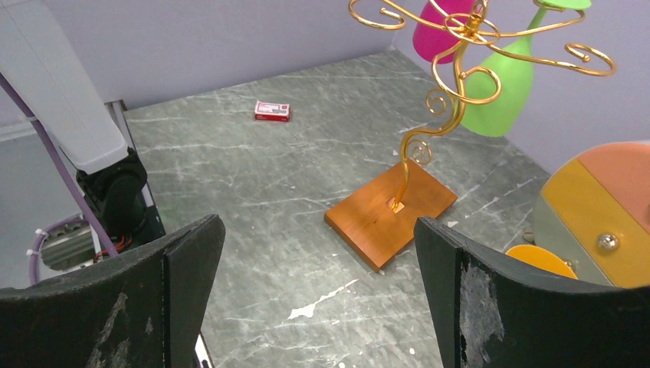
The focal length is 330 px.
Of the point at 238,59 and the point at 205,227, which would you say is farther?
the point at 238,59

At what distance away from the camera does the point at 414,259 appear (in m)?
0.52

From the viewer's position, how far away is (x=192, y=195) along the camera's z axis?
538 millimetres

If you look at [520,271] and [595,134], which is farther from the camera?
[595,134]

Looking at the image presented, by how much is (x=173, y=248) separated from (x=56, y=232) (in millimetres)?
487

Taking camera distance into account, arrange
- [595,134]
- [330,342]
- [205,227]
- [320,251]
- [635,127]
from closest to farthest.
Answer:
[205,227]
[330,342]
[320,251]
[635,127]
[595,134]

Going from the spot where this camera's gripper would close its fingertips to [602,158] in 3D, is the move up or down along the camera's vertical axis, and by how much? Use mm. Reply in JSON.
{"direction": "up", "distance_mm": 50}

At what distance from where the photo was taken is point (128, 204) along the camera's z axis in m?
0.41

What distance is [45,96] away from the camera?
29.0 cm

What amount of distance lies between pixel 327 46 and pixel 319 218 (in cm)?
48.8

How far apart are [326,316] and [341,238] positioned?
0.12 metres

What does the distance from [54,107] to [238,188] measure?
11.28 inches

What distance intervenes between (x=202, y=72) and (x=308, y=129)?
0.26 metres

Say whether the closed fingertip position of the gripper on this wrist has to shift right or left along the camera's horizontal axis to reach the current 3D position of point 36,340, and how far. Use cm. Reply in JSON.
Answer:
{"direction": "left", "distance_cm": 4.4}

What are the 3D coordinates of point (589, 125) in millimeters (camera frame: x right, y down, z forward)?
(471, -104, 600)

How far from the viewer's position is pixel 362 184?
1.970 feet

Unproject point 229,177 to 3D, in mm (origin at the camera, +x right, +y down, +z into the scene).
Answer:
(-174, -9, 572)

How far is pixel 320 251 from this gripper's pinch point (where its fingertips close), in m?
0.37

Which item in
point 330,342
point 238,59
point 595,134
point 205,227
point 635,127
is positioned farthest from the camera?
point 238,59

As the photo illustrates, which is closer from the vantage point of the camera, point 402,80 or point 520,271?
point 520,271

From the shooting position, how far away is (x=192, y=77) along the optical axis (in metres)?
0.69

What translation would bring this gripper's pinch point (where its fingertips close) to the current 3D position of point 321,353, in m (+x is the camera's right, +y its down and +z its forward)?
(-0.006, 0.196, 0.267)

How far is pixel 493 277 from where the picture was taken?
0.259ft

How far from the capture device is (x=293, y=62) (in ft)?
2.64

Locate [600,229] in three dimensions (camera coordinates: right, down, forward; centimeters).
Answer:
(35.2, 6.1, 42.9)

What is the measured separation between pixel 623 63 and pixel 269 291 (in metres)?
0.66

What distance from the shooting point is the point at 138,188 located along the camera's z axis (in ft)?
1.34
